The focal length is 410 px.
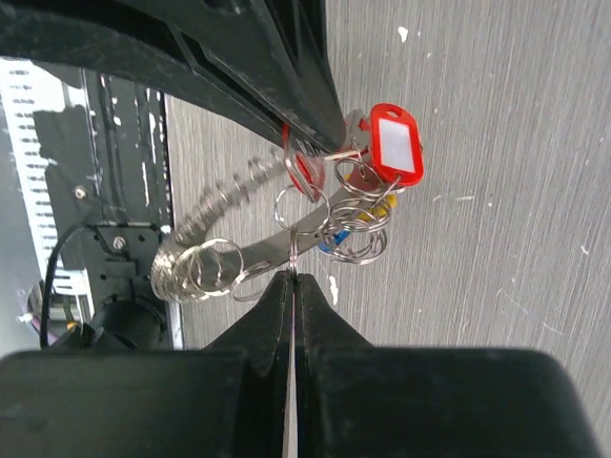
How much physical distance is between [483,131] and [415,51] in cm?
9.1

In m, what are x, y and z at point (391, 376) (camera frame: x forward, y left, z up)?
(0.033, -0.007, -0.012)

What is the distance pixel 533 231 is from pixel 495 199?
0.054 meters

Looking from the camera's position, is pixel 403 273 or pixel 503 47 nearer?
pixel 503 47

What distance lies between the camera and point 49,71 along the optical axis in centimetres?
32.3

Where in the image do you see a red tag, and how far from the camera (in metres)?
(395, 146), 0.165 metres

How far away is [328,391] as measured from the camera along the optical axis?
0.035 meters

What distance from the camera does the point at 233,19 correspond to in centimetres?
7.9

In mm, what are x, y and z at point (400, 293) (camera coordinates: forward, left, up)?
(413, -94, -65)

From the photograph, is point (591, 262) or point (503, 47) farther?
point (591, 262)

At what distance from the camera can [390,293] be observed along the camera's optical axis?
1.354 feet

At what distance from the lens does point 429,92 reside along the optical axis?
1.127 feet

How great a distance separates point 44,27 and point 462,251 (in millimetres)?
388

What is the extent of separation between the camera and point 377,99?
34.4 cm

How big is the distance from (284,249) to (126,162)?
0.257 metres

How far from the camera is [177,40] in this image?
89 mm

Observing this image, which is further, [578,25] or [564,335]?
[564,335]

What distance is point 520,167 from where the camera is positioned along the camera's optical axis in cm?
37.0
